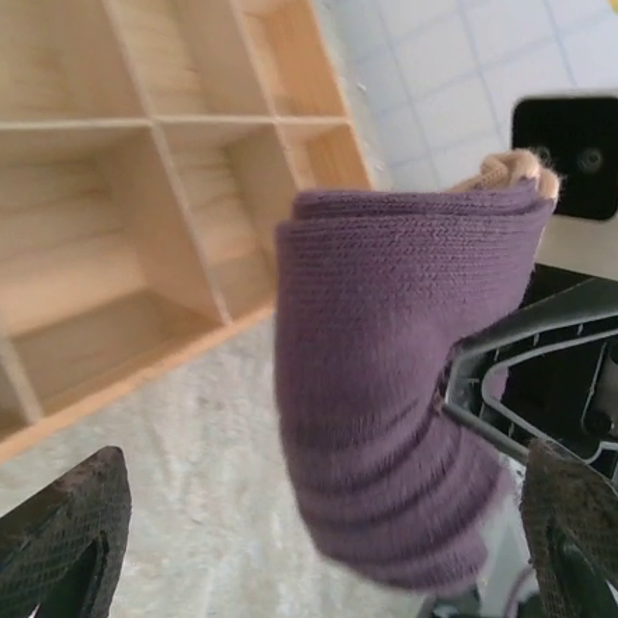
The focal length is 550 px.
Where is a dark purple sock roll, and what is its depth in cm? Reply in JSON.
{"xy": [393, 275], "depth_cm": 11.4}
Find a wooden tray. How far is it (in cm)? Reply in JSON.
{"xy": [56, 275], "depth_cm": 25.8}
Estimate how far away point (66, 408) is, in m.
0.204
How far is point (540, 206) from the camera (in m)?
0.130
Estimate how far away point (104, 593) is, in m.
0.084
